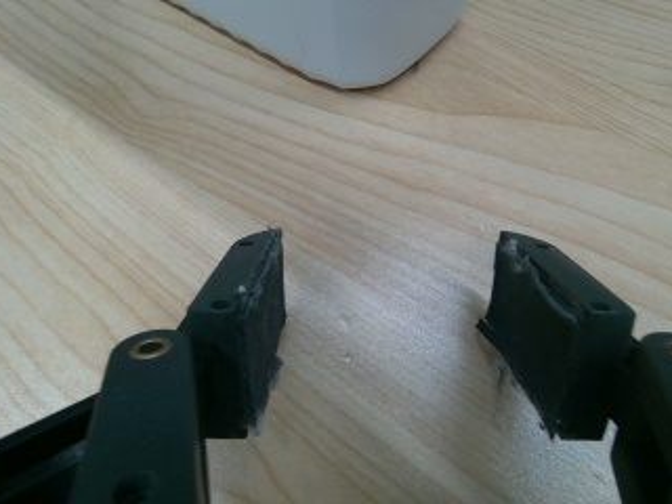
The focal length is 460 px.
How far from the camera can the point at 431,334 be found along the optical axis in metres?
0.106

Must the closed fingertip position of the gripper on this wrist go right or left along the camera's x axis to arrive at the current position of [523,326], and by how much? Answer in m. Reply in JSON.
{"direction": "right", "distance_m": 0.021}

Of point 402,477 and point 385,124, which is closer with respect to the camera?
point 402,477

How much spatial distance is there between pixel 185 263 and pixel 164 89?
0.066 metres

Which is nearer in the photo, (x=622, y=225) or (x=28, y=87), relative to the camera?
(x=622, y=225)

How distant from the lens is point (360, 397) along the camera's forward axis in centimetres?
10.0

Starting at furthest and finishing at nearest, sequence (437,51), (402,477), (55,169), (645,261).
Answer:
(437,51), (55,169), (645,261), (402,477)

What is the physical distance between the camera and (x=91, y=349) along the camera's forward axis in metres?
0.107

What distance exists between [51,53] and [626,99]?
193mm

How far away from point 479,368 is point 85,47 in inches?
6.50

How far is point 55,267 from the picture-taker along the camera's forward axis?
0.118 meters

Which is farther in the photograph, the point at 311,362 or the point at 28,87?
the point at 28,87

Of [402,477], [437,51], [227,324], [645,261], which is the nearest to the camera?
[227,324]

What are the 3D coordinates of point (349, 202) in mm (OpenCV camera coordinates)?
(4, -13, 125)

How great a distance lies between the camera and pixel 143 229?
12.3cm

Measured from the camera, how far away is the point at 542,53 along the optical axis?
154 mm

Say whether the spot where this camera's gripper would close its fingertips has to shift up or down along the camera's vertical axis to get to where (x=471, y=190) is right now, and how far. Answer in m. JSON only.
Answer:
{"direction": "up", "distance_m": 0.024}

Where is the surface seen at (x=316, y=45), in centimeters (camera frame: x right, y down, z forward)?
(-0.6, -6.0, 13.2)

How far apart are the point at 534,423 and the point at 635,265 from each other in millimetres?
51

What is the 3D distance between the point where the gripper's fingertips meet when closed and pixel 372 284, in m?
0.004

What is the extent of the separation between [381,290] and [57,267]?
82 millimetres

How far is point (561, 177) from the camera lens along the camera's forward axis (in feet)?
0.419

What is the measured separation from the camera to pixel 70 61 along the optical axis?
0.157 metres

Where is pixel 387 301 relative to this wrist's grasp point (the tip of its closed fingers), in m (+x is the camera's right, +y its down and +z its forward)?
(0.000, 0.005, -0.001)

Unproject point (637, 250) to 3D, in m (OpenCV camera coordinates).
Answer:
(0.079, 0.000, 0.115)

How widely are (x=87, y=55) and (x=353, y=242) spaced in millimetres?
117

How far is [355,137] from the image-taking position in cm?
13.7
